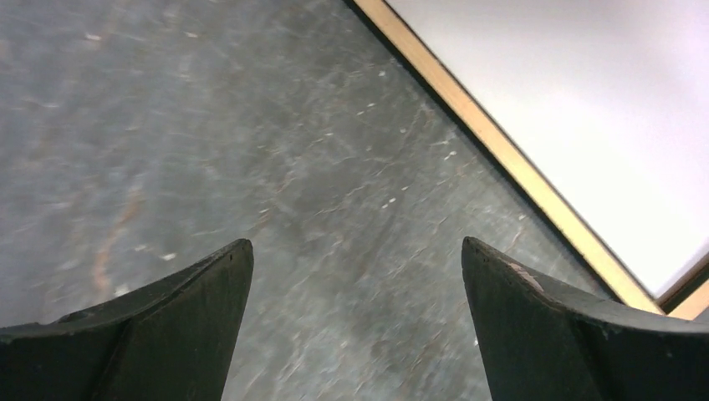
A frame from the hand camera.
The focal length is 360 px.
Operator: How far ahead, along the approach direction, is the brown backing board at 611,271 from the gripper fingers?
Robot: 5 cm
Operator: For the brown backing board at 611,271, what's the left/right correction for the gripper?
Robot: 19 cm to the right
